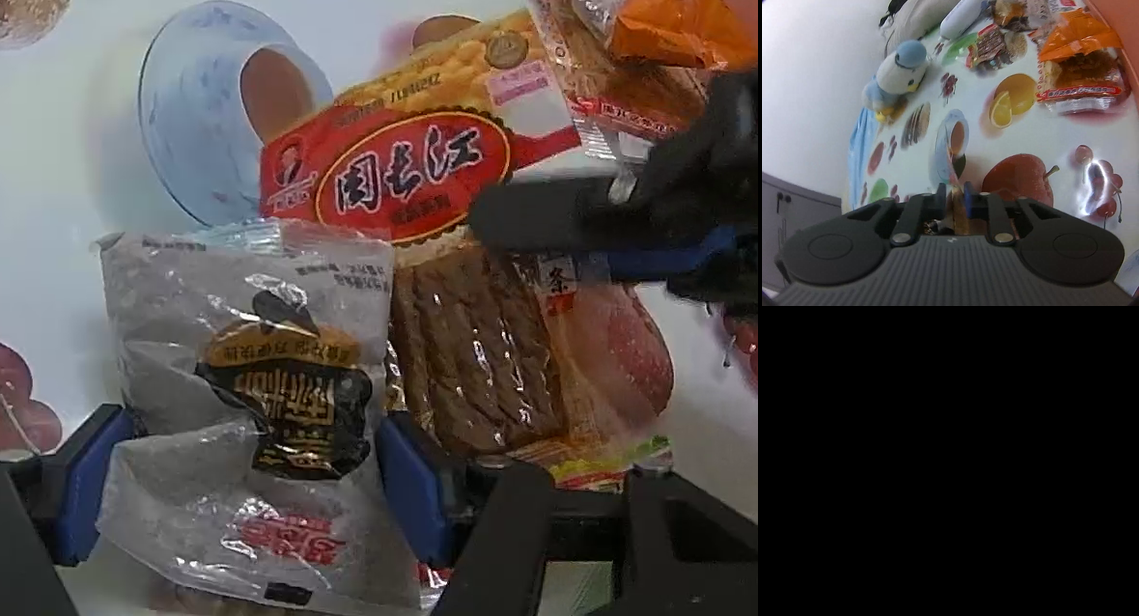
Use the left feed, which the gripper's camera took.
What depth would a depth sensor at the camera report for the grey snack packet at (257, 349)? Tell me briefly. 5.8 in from the camera.
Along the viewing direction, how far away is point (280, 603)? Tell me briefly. I'd say 5.3 in.
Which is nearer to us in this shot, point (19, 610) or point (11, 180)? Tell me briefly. Point (19, 610) sits closer.
